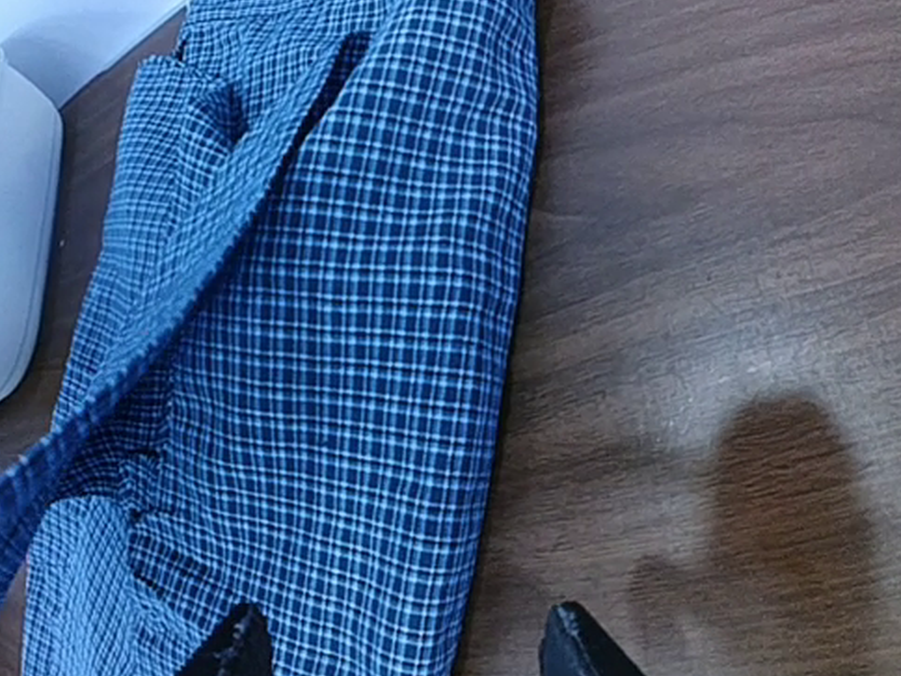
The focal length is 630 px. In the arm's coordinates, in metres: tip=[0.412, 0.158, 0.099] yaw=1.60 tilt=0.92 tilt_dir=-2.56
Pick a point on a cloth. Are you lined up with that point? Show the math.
Cloth: pixel (268, 440)
Where the gripper would land if lowered vertically: (581, 579)
Error right in the picture ≈ -0.085 m
Error up in the picture ≈ 0.043 m
Picture right, in the arm's axes = (cos(yaw), sin(yaw)) = (cos(1.60), sin(1.60)) = (-0.029, 1.000)
Picture up, in the arm's axes = (-sin(yaw), cos(yaw)) = (-1.000, -0.029)
Move = error right * picture right + error up * picture up = -0.085 * (-0.029, 1.000) + 0.043 * (-1.000, -0.029) = (-0.041, -0.086) m
New position = tip + move = (0.412, 0.158) + (-0.041, -0.086) = (0.371, 0.072) m
Length of the move = sqrt((-0.041)^2 + (-0.086)^2) = 0.095 m
Lined up (within 0.02 m)? 0.095 >= 0.02, so no
